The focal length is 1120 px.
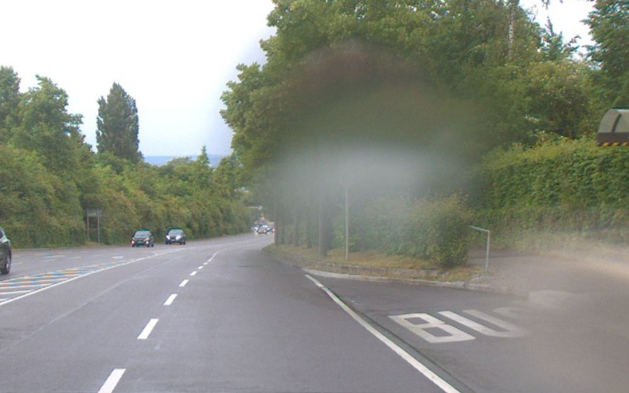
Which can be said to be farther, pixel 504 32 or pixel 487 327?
pixel 504 32

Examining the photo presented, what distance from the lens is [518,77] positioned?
134 ft

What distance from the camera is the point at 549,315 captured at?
651 inches

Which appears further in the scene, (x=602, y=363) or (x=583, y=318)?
(x=583, y=318)

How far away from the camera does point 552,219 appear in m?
28.1

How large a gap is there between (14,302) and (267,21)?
16.5 metres

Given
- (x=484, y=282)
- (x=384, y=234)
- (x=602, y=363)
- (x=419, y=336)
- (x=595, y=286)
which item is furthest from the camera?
(x=384, y=234)

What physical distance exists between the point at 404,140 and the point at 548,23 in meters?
19.4

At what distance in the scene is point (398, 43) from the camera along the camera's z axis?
33819 mm

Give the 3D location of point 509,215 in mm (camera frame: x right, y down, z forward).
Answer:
(5585, 538, 32446)

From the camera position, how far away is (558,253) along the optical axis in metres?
26.5

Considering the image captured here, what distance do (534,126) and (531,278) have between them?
60.7ft

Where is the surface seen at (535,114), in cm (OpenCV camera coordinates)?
(784, -276, 4027)

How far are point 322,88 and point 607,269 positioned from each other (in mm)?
14367

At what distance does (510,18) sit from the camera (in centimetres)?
4207

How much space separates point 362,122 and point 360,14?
4.54 m

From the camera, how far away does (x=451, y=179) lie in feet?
138

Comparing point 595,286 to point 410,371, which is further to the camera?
point 595,286

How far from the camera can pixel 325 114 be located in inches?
1388

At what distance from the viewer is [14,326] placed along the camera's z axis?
15.8 metres

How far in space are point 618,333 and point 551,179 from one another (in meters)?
15.0

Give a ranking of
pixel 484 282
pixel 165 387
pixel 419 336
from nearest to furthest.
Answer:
1. pixel 165 387
2. pixel 419 336
3. pixel 484 282

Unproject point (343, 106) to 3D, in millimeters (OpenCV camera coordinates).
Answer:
(913, -2659, 34785)
